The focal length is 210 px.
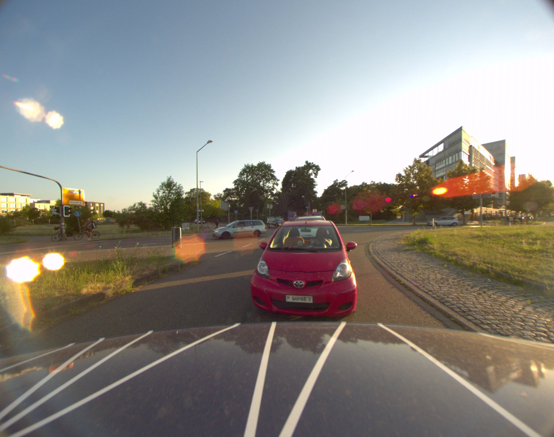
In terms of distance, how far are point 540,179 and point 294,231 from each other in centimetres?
8632

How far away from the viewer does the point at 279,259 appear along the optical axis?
3.44 metres

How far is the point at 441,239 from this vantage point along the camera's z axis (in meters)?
11.3

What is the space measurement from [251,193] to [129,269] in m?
59.5

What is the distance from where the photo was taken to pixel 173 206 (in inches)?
1161

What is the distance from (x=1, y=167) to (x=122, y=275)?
17534 mm

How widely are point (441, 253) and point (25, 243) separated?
29453mm

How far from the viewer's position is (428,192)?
37.1 m

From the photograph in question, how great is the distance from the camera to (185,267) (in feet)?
21.9

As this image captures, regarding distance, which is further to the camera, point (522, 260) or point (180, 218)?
point (180, 218)

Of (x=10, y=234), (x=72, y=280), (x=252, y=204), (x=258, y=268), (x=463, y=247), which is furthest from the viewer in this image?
(x=252, y=204)

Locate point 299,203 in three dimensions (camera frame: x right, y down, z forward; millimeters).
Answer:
(5738, -3713, 52652)

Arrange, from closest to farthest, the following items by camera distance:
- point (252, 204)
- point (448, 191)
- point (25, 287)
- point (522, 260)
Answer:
point (25, 287), point (522, 260), point (448, 191), point (252, 204)

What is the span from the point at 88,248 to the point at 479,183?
55813mm

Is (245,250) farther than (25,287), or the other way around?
(245,250)

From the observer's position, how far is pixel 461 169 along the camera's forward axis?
40.1 metres

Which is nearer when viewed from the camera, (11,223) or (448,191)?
(11,223)

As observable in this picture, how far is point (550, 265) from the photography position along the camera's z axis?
5.31 m

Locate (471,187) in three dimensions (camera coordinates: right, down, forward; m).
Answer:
(36.28, -5.84, 39.02)

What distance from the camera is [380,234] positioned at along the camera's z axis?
1782 cm

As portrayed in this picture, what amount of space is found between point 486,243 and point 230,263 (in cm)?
1111

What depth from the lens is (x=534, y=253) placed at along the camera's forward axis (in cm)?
664

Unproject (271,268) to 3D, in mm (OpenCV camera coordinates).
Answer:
(-102, 796, 3279)
